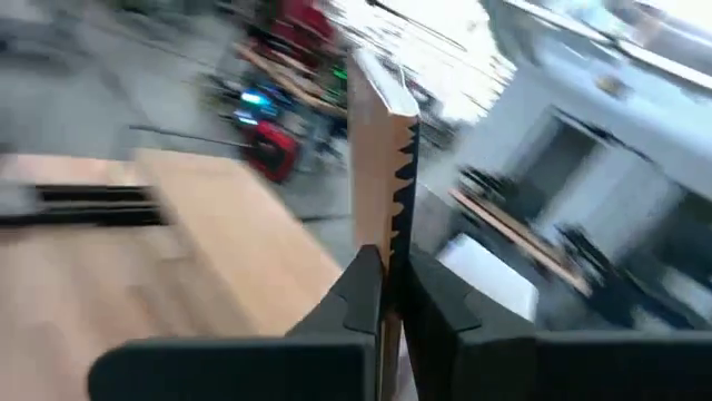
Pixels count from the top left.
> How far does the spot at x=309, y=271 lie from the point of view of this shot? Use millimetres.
486 mm
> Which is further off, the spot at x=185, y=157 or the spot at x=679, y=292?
the spot at x=679, y=292
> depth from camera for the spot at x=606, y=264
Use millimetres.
3046 mm
